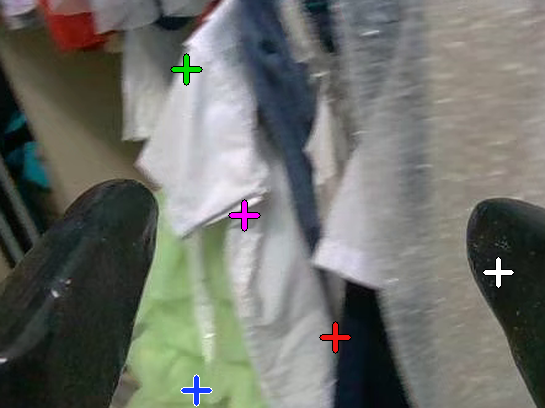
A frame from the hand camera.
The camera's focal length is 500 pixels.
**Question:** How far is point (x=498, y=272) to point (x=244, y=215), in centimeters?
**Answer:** 45.7

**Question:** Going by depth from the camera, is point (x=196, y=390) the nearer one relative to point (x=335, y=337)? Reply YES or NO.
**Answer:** NO

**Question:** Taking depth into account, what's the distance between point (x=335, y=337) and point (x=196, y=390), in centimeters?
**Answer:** 23.8

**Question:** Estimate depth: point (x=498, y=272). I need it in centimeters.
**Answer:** 9.0

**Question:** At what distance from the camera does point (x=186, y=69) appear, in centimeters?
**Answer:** 51.5

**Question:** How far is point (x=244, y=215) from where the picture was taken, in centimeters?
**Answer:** 54.2

